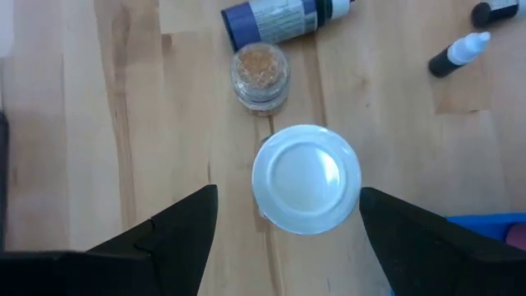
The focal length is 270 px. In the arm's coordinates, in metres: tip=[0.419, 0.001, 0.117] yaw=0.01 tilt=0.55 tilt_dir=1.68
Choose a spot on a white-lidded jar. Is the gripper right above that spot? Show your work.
White-lidded jar: at (306, 178)
Spot straight below the gripper: (290, 197)
Offset right in the picture: about 0.007 m
Offset up in the picture: about 0.008 m
Picture right, in the arm's axes = (cos(yaw), sin(yaw)) = (cos(0.01), sin(0.01)) = (1.000, 0.010)
Picture up, in the arm's axes = (-sin(yaw), cos(yaw)) = (-0.010, 1.000)
Move = offset right * picture right + offset up * picture up = 0.007 * (1.000, 0.010) + 0.008 * (-0.010, 1.000) = (0.007, 0.008) m
Target = tip + move = (0.419, 0.001) + (0.007, 0.008) = (0.426, 0.009) m
Length of the move = sqrt(0.007^2 + 0.008^2) = 0.011 m
Lined up (within 0.02 m)? 0.011 < 0.02, so yes
